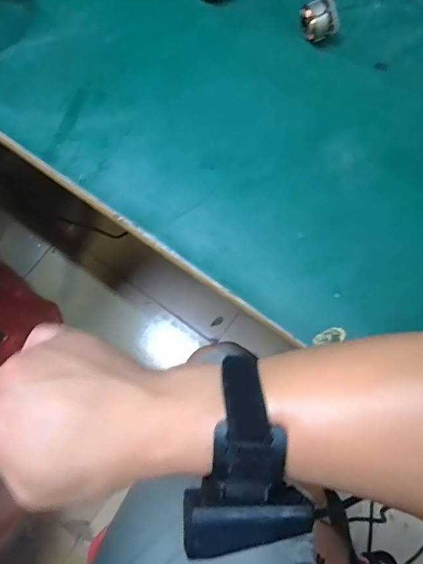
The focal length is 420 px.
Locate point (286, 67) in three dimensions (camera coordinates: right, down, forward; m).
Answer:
(0.061, -0.173, 0.326)

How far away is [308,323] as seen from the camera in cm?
28.3

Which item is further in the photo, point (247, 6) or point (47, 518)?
point (47, 518)

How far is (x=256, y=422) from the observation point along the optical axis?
212 mm

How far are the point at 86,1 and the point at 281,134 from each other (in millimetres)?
217

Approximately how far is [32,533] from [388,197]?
1.06 metres

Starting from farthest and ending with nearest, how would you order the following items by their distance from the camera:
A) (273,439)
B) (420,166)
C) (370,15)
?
(370,15) → (420,166) → (273,439)

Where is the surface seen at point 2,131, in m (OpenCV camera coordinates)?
(-0.165, -0.120, 0.333)

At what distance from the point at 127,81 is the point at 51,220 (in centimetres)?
91.7

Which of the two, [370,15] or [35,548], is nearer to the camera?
[370,15]

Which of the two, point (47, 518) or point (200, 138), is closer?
point (200, 138)

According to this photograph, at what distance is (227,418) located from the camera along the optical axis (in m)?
0.21

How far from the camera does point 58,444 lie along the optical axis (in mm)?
220

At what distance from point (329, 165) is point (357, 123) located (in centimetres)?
4.3

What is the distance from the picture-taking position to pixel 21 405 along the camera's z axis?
223 mm

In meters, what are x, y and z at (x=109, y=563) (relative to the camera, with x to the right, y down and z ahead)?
(-0.106, 0.294, 0.467)

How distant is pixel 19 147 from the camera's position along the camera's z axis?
1.075 feet

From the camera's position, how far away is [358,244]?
0.29 meters

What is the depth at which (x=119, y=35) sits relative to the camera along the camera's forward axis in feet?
1.15

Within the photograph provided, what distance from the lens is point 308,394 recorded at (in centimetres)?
21.5

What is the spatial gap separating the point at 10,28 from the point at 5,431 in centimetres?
33.1

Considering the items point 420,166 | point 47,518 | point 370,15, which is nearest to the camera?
point 420,166

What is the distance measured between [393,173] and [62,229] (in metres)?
1.04
